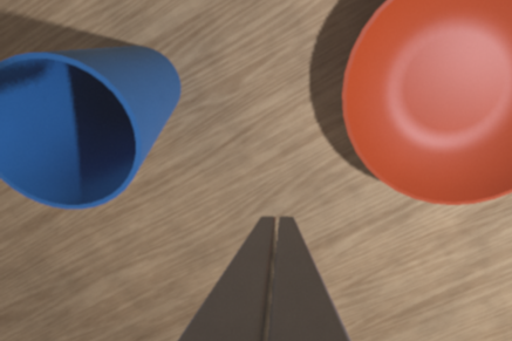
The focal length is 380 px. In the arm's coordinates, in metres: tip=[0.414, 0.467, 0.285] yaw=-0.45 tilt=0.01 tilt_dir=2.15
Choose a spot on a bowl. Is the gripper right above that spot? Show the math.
Bowl: at (472, 80)
Where the gripper would land: (295, 69)
Error right in the picture: about 0.142 m
Error up in the picture: about -0.007 m
Picture right, in the arm's axes = (cos(yaw), sin(yaw)) = (cos(-0.45), sin(-0.45)) = (0.900, -0.435)
Picture up, in the arm's axes = (-sin(yaw), cos(yaw)) = (0.435, 0.900)
Move = error right * picture right + error up * picture up = 0.142 * (0.900, -0.435) + (-0.007) * (0.435, 0.900) = (0.125, -0.068) m
New position = tip + move = (0.414, 0.467) + (0.125, -0.068) = (0.539, 0.399) m
Length of the move = sqrt(0.125^2 + (-0.068)^2) = 0.142 m
Lined up (within 0.02 m)? 0.142 >= 0.02, so no
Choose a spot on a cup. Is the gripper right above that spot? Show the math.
Cup: at (82, 121)
Where the gripper would land: (295, 69)
Error right in the picture: about -0.156 m
Error up in the picture: about -0.030 m
Picture right, in the arm's axes = (cos(yaw), sin(yaw)) = (cos(-0.45), sin(-0.45)) = (0.900, -0.435)
Picture up, in the arm's axes = (-sin(yaw), cos(yaw)) = (0.435, 0.900)
Move = error right * picture right + error up * picture up = -0.156 * (0.900, -0.435) + (-0.030) * (0.435, 0.900) = (-0.153, 0.041) m
New position = tip + move = (0.414, 0.467) + (-0.153, 0.041) = (0.261, 0.508) m
Length of the move = sqrt((-0.153)^2 + 0.041^2) = 0.158 m
Lined up (within 0.02 m)? 0.158 >= 0.02, so no
